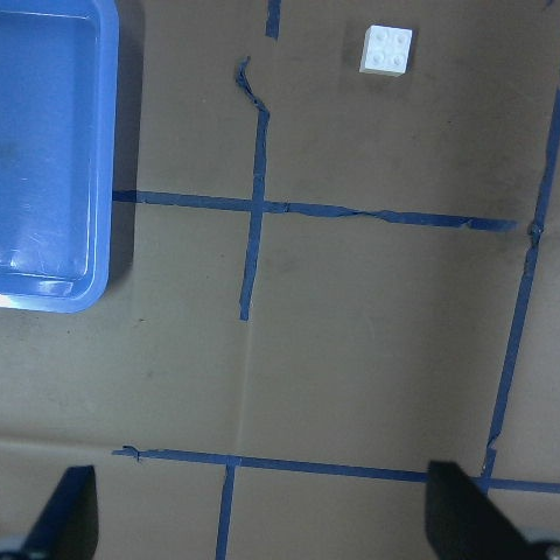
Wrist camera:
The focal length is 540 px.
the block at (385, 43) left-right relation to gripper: right
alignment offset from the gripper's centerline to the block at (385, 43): right 115 mm and up 208 mm
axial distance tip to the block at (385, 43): 278 mm
